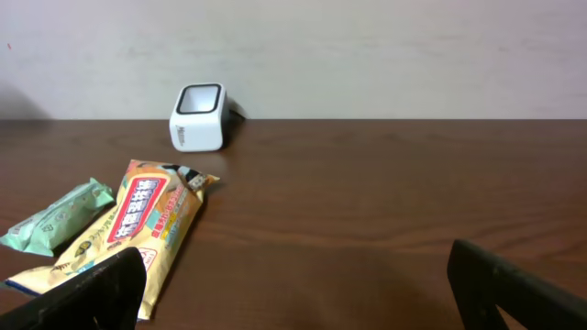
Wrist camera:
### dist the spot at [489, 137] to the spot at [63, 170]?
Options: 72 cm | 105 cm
72 cm

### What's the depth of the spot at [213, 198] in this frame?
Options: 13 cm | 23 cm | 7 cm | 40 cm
40 cm

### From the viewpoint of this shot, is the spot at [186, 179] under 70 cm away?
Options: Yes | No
Yes

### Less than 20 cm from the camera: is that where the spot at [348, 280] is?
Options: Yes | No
No

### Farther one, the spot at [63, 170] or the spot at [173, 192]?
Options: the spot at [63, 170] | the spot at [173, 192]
the spot at [63, 170]

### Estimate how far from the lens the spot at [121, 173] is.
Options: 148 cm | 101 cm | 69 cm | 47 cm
47 cm

